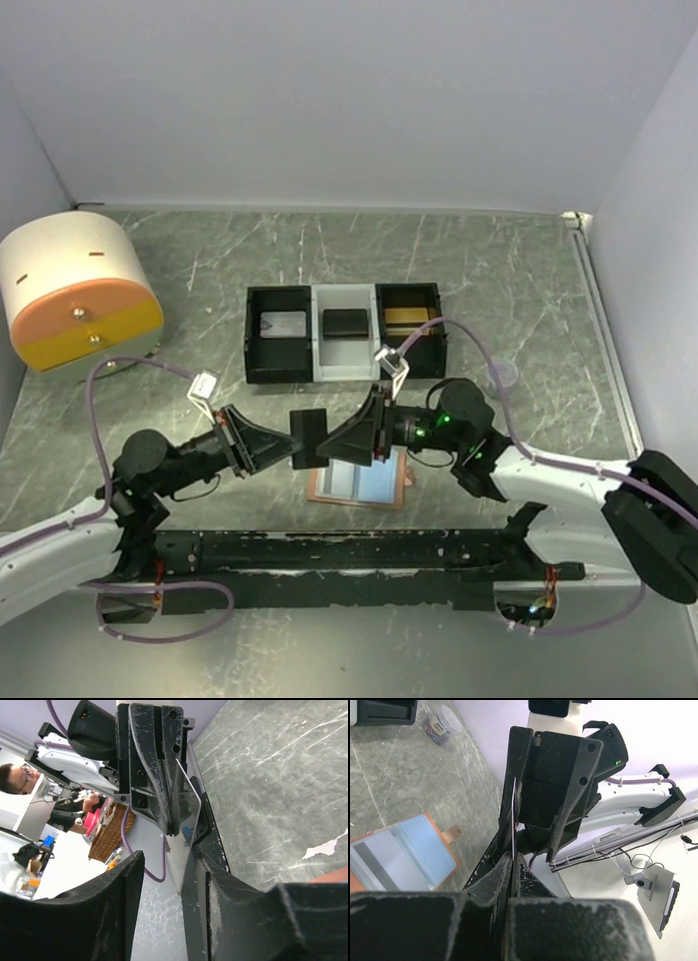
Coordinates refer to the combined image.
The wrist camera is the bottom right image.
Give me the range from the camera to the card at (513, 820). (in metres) The camera is 0.167 metres from the card at (513, 820).
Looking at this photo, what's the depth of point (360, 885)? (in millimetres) It's about 208 millimetres away.
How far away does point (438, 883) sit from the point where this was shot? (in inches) Somewhere near 11.6 inches.
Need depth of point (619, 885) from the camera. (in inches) Its depth is about 43.9 inches.
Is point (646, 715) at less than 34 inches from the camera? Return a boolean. True
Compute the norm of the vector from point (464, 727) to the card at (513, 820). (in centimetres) ~58.5 centimetres
